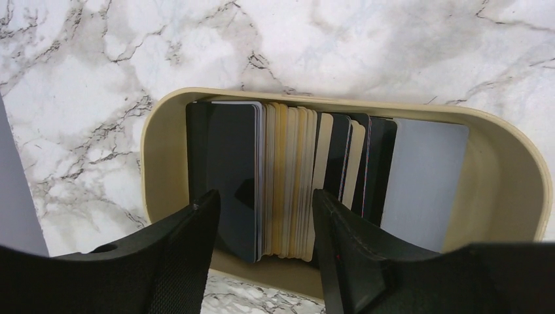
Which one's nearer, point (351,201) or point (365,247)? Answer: Point (365,247), by the look of it.
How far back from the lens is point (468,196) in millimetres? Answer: It's about 146mm away.
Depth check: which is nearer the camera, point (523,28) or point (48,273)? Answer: That's point (48,273).
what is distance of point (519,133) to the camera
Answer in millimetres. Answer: It's roughly 102mm from the lens.
